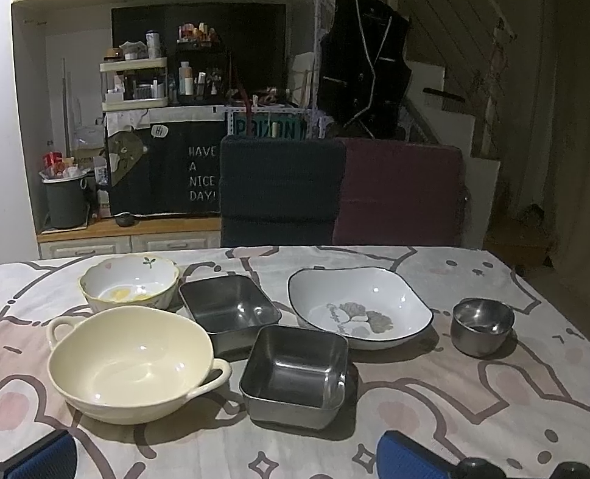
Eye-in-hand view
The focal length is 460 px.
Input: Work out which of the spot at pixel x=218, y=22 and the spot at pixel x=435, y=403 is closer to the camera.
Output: the spot at pixel x=435, y=403
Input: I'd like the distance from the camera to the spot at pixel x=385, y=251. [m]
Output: around 0.89 m
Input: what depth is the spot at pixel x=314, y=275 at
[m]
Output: around 0.70 m
